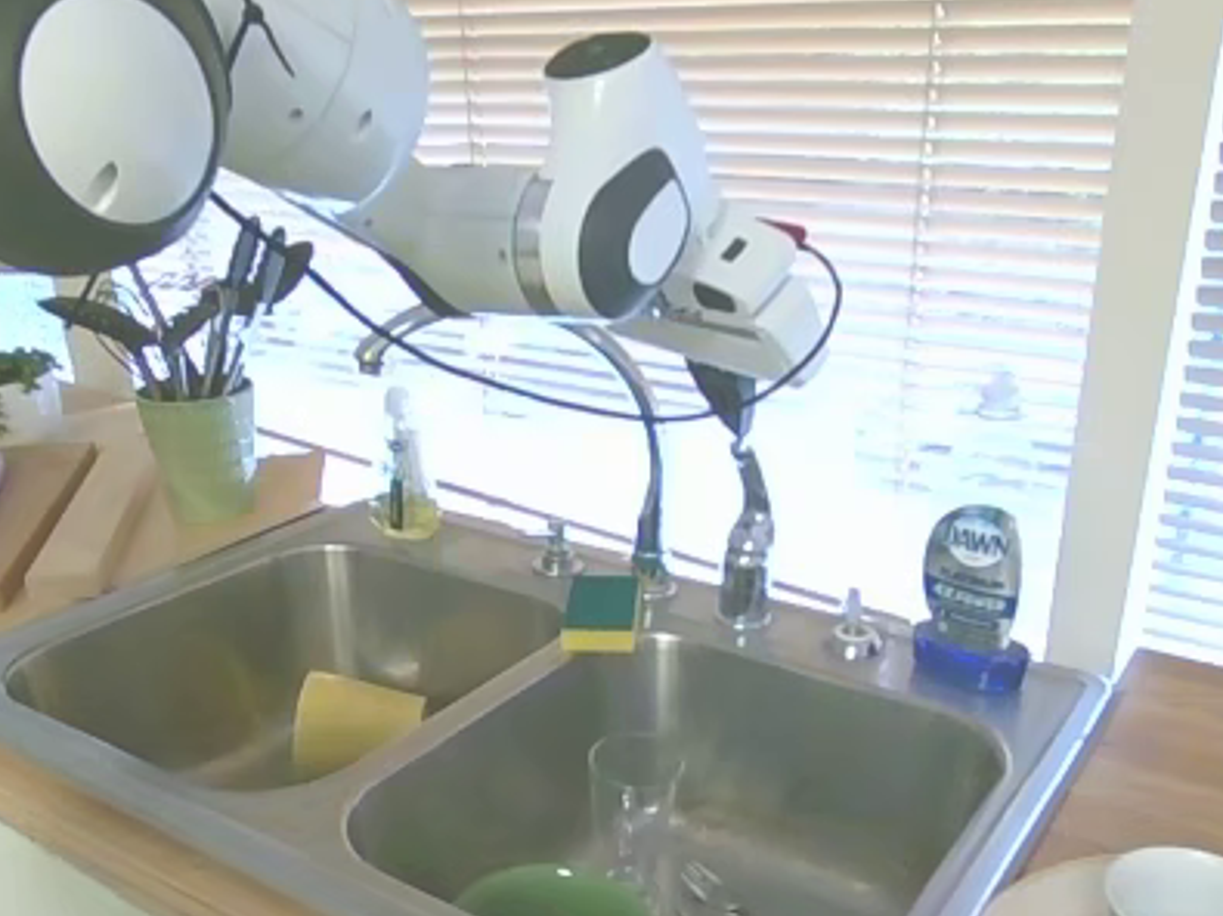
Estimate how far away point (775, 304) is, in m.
0.811
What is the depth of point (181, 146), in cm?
38.6
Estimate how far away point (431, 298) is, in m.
0.780
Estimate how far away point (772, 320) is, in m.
0.809
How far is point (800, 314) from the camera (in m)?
0.819
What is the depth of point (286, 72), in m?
0.484
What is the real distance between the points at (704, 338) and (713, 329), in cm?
1.5
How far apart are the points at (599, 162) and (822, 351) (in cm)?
22.4
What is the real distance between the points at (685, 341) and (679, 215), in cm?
16.7
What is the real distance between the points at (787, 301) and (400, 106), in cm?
35.3
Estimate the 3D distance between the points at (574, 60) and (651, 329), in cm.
23.6
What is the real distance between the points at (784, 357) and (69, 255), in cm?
53.4
